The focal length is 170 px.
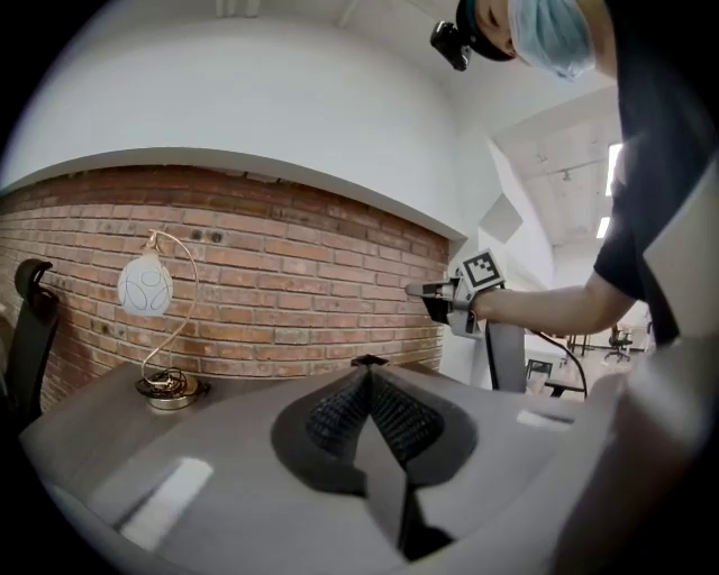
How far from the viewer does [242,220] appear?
0.47m

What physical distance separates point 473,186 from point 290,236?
957 millimetres

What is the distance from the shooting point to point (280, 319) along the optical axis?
51.9cm

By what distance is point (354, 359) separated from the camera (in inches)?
18.95

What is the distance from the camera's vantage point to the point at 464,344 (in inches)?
29.51

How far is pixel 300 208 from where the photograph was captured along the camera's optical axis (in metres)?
0.55

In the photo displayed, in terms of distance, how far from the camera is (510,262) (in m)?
1.40

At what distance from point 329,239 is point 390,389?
0.58 meters

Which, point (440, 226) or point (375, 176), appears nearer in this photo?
point (375, 176)

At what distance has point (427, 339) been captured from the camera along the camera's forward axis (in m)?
0.82

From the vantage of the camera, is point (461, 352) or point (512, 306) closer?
point (512, 306)

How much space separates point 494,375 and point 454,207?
79.6 centimetres

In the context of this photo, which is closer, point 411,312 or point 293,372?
point 293,372

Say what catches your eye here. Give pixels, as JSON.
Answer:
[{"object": "lamp", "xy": [146, 286]}]

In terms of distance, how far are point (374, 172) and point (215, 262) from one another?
0.61 meters

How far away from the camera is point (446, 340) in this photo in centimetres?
84.9

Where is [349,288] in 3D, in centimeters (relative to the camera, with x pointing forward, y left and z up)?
(63.4, 4.0, -0.9)

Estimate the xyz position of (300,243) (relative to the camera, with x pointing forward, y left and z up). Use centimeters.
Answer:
(55.5, 20.6, 14.6)
